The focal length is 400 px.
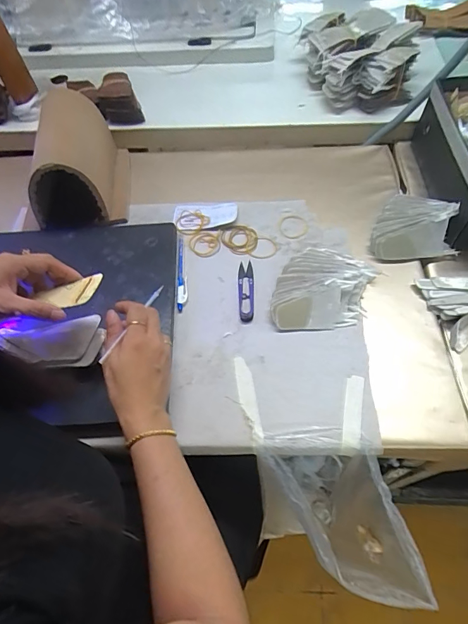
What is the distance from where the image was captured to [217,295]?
1.835ft

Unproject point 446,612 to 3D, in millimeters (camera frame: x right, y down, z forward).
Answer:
(495, 700, 932)

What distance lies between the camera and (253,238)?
61.1cm

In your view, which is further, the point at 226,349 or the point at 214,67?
the point at 214,67

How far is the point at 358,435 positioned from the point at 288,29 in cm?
79.3

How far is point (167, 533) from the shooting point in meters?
0.339

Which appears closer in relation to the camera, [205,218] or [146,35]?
[205,218]

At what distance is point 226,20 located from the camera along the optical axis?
2.704 ft

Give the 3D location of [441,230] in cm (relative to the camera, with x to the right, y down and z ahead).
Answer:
(28.7, -11.2, 55.4)

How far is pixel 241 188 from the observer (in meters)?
0.690

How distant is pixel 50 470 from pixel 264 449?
23.1 centimetres

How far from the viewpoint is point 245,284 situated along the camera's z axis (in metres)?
0.561

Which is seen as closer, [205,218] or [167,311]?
[167,311]

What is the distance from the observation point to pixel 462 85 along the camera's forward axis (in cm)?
60.3

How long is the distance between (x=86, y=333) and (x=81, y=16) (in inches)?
28.62

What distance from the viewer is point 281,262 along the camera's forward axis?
57.7 centimetres

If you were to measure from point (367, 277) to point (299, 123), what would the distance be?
1.135 feet

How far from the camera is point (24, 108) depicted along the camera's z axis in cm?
72.7

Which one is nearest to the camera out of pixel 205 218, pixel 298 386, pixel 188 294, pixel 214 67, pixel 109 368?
pixel 109 368

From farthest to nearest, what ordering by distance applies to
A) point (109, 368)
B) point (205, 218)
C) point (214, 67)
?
point (214, 67) → point (205, 218) → point (109, 368)

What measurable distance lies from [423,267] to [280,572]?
2.598 feet

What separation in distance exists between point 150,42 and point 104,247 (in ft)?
1.722

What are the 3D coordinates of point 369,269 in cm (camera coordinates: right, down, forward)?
(18.0, -5.6, 53.4)
